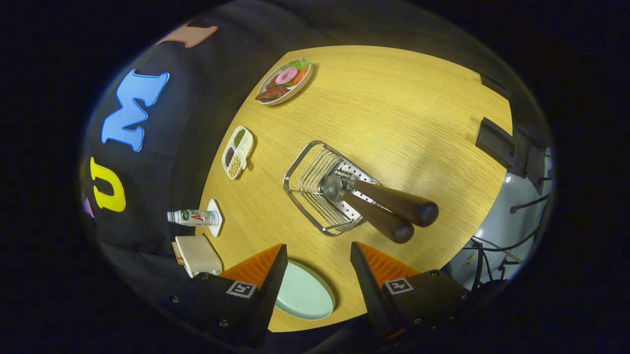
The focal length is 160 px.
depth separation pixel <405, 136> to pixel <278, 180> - 12.4cm
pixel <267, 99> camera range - 37.7cm
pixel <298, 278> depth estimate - 25.5cm
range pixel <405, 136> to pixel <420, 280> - 20.9cm
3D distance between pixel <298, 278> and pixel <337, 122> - 33.9cm
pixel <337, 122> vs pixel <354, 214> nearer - Pixel <354, 214>
